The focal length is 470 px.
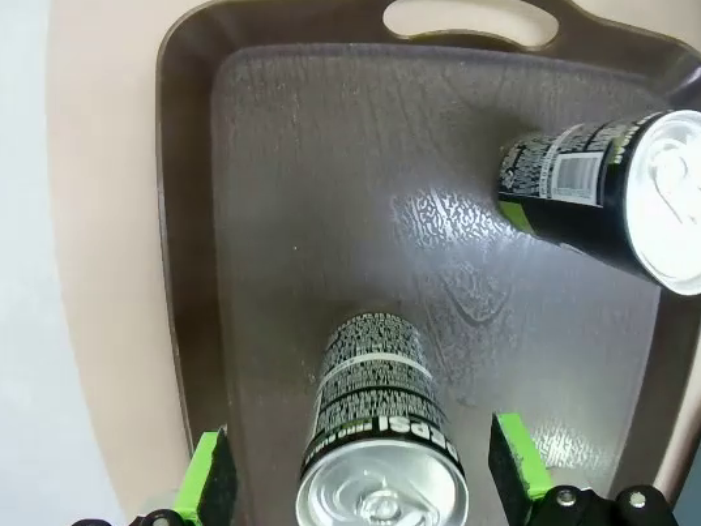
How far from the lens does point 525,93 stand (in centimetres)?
21.4

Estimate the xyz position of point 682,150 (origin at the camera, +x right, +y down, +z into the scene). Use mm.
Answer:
(91, -32, 105)

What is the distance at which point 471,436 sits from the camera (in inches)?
10.02

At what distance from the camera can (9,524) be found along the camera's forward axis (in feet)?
0.953

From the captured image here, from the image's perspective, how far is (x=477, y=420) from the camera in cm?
25.2

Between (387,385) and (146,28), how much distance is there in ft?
0.677

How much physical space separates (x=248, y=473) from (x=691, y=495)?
339mm

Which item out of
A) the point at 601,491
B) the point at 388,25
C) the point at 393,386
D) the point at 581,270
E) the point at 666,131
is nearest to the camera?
the point at 666,131

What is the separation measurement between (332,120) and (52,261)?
0.174m

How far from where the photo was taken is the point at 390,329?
208mm

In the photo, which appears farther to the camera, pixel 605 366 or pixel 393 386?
pixel 605 366

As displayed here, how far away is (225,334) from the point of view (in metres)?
0.240

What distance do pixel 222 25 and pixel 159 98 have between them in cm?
4.4

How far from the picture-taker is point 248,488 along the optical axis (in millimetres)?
264

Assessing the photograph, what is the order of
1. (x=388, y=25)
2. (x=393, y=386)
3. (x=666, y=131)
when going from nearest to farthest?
(x=666, y=131)
(x=393, y=386)
(x=388, y=25)

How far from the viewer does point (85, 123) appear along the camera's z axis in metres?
0.217

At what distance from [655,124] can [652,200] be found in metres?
0.021

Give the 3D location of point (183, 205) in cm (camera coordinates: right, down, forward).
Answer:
(-7.8, -2.7, 21.0)

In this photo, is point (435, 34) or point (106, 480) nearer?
point (435, 34)

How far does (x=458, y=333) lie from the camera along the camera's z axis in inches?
9.44

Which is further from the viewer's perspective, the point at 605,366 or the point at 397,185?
the point at 605,366

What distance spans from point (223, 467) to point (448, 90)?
0.187 m

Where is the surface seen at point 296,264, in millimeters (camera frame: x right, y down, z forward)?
(-26, 1, 232)
